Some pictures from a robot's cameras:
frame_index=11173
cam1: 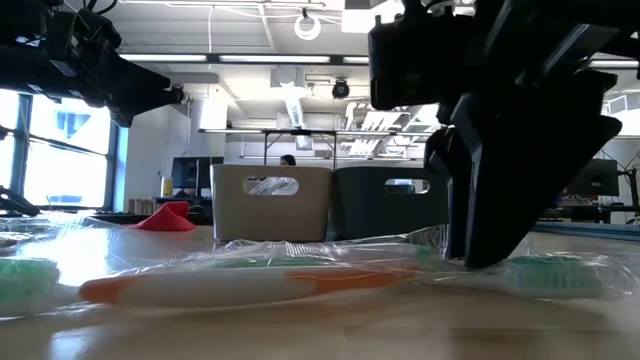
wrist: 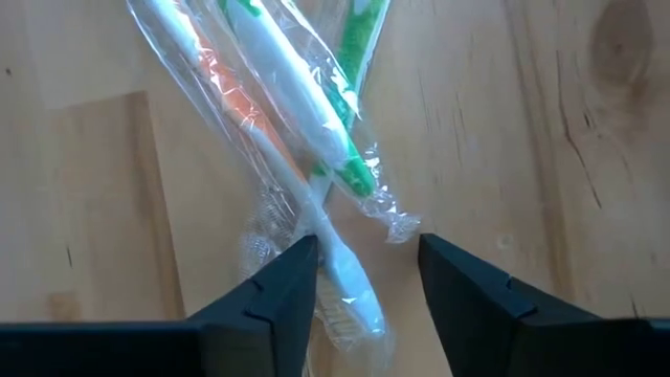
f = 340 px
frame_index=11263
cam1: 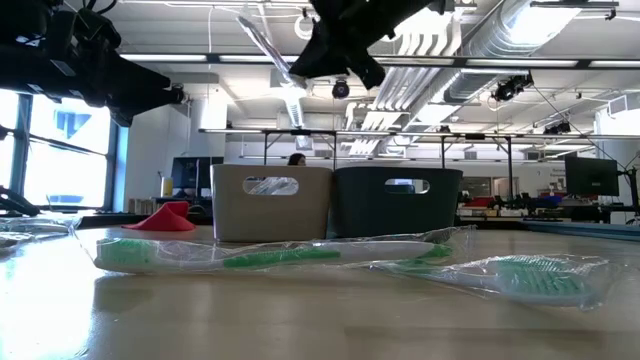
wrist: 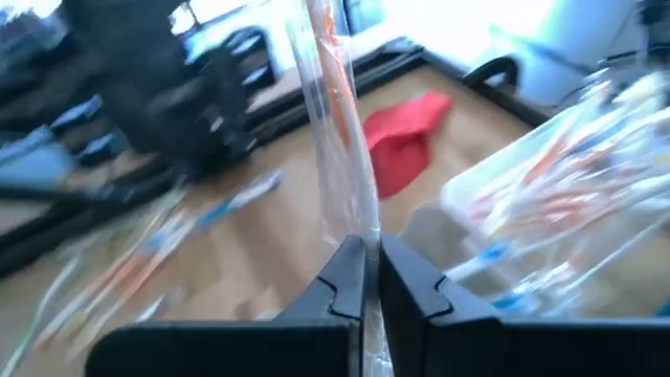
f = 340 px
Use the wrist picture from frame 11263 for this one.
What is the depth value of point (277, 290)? approximately 34.9 centimeters
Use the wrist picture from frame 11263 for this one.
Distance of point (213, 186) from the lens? approximately 46.2 centimeters
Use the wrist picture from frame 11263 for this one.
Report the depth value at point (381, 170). approximately 39.9 centimeters
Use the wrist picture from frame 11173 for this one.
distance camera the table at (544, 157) approximately 10.2 centimeters
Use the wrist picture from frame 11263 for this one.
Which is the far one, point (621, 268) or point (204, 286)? point (204, 286)
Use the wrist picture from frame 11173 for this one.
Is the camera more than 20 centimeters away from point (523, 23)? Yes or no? no
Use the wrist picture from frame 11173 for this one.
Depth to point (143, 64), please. approximately 11.5 centimeters
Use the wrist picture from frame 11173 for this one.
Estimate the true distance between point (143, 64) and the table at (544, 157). approximately 13.4 centimeters
